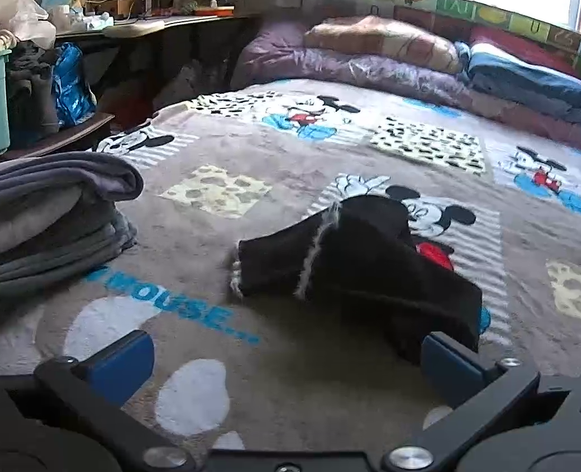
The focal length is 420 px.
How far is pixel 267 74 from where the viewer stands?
144.3 centimetres

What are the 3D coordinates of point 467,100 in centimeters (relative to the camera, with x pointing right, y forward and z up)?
(57.4, 122.3, 44.0)

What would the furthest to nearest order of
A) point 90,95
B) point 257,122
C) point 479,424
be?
1. point 90,95
2. point 257,122
3. point 479,424

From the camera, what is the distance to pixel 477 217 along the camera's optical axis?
62.5 centimetres

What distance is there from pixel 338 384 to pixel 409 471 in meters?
0.305

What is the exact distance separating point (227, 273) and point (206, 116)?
0.595 meters

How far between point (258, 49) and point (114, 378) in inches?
63.76

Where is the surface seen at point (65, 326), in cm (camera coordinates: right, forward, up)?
(-22.4, 36.7, -9.0)

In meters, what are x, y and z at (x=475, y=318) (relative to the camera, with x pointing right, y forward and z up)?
(0.194, 0.402, -0.086)

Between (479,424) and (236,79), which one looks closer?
(479,424)

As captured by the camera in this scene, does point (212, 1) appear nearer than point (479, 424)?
No

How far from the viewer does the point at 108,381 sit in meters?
0.101

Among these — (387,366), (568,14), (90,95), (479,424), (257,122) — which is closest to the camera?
(479,424)

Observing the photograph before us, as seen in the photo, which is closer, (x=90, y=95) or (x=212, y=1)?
(x=90, y=95)

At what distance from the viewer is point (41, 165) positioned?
372 mm

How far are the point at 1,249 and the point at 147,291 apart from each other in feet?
0.542

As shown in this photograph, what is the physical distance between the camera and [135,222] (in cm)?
53.3

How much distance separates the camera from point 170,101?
68.60 inches

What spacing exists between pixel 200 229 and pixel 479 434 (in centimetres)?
49.4

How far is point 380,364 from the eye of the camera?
1.202ft

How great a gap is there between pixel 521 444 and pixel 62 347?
0.394 metres

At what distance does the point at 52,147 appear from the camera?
3.373 feet

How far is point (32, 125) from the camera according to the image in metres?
1.002
